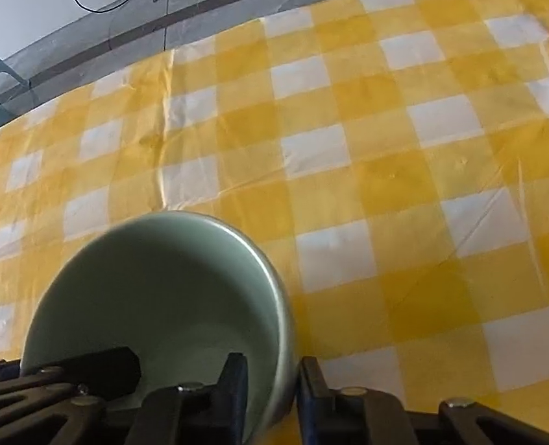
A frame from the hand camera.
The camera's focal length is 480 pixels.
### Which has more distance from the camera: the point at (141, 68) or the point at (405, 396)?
The point at (141, 68) is the farther one.

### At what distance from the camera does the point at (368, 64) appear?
Its depth is about 9.8 in.

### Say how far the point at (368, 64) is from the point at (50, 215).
Roughly 7.8 in in a straight line.

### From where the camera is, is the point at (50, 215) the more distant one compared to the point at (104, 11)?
no

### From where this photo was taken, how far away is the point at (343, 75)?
It's about 9.8 in away.

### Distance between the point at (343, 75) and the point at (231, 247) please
That's roughly 5.8 in.

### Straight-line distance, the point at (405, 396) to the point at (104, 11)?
The distance is about 54.0 in.

